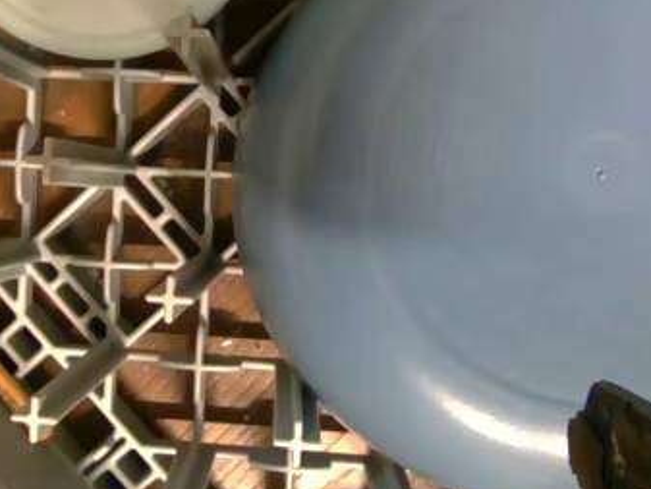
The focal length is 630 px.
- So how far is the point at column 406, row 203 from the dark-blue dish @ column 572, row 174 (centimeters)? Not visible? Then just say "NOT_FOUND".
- 4.2cm
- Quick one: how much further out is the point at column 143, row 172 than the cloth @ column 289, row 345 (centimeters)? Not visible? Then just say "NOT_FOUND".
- NOT_FOUND
